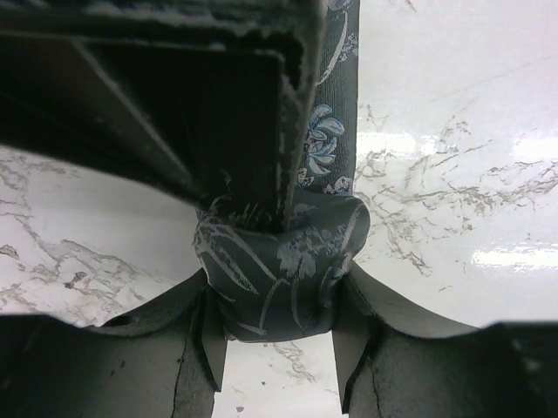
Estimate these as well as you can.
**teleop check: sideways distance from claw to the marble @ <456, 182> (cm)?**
7.6 cm to the right.

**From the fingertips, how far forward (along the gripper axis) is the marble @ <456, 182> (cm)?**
2.2 cm.

